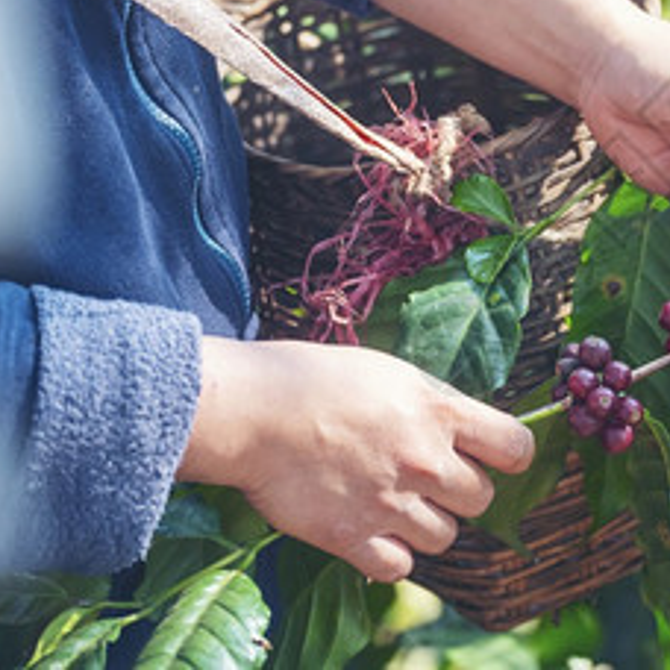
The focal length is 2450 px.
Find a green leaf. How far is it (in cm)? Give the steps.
Pixel: (633, 286)
Edges: (627, 183), (662, 421)
Size in the image = √((662 - 627)² + (421 - 183)²) = 241 px
Physical size ≈ 10.9 cm
Depth = focal length × physical size / size in the image = 2450 × 10.9 / 241 = 110.8 cm
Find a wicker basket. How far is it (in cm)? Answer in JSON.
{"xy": [536, 192], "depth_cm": 112.1}
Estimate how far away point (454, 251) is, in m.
1.11
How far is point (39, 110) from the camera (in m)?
0.99
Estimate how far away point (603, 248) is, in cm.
111.9
